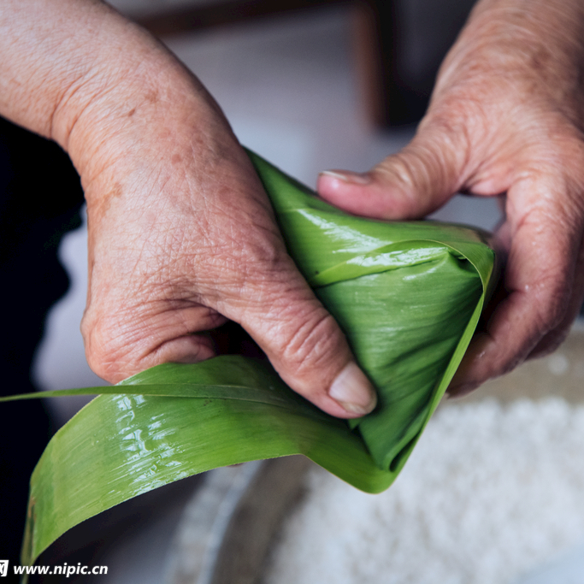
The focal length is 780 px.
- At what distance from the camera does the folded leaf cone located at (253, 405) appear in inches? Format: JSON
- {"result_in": 8.6}
